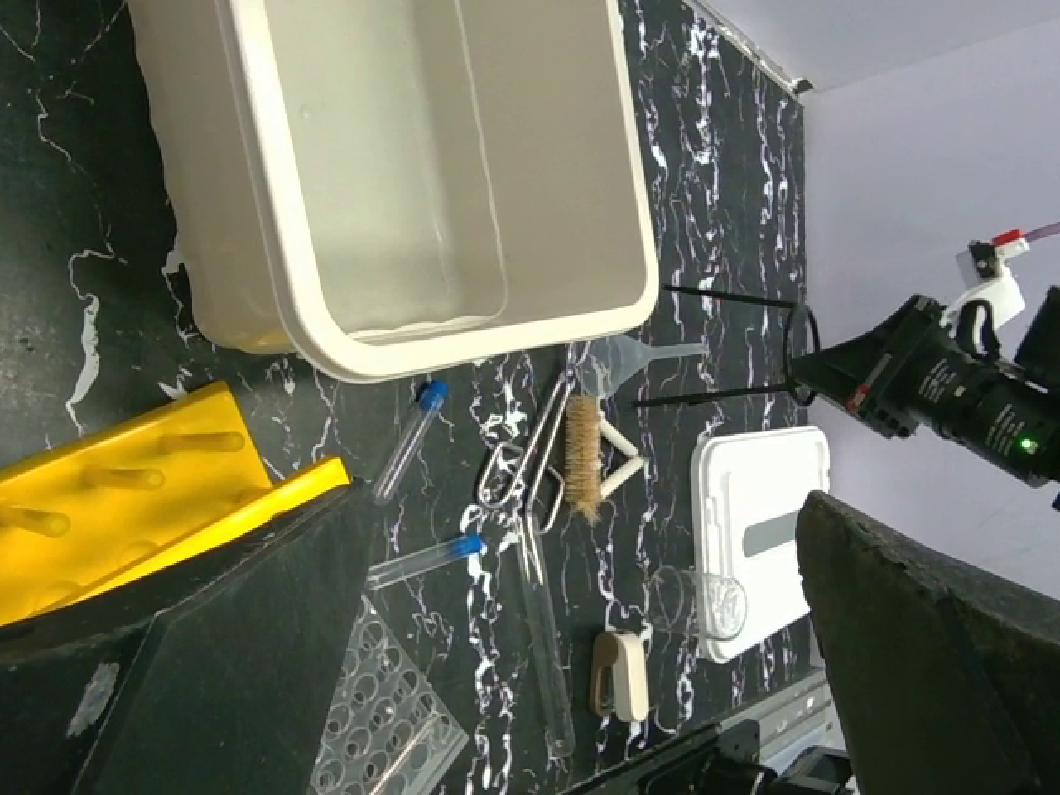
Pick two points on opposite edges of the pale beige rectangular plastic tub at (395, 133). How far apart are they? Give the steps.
Actual size ≈ 22.9 cm
Edges: (172, 202), (634, 134)
Size in pixels = √((634 - 172)² + (202 - 134)²) = 467 px
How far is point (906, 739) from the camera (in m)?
0.10
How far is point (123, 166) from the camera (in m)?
0.33
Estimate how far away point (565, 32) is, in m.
0.39
